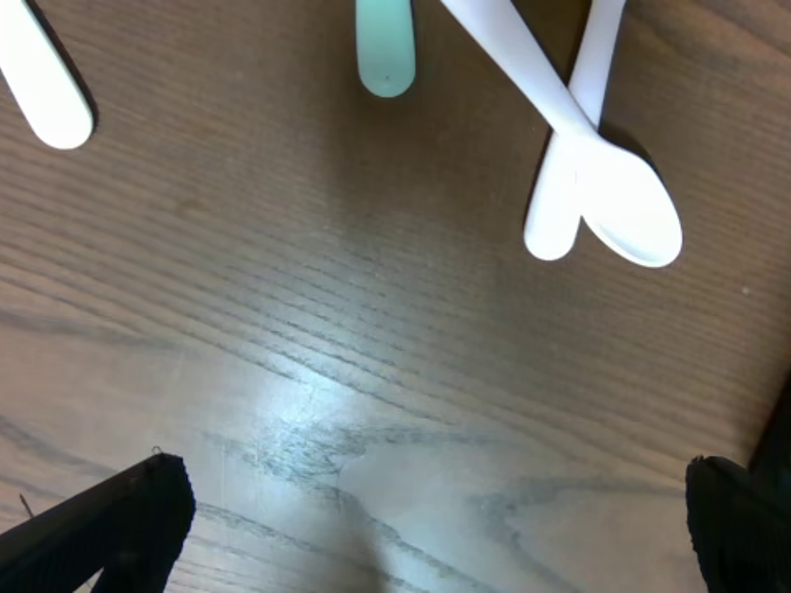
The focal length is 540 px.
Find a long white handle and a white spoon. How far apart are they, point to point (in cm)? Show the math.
Long white handle: pixel (38, 76), depth ≈ 20.0 cm
White spoon: pixel (628, 211), depth ≈ 21.6 cm
Gap in the image plane ≈ 23.4 cm
Depth gap = 21.6 − 20.0 = 1.6 cm
Straight-line distance = √(gap in the image plane² + depth gap²) = √(23.4² + 1.6²) = 23.5 cm
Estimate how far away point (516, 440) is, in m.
0.244
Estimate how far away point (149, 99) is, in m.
0.207
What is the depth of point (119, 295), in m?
0.220
